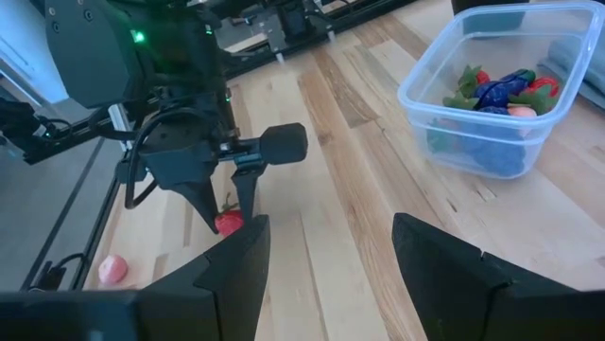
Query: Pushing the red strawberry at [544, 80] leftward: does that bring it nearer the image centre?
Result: yes
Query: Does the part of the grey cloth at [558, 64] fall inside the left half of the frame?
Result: no
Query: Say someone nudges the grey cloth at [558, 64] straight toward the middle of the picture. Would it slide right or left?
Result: left
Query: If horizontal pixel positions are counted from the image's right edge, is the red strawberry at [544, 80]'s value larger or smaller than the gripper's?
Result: smaller
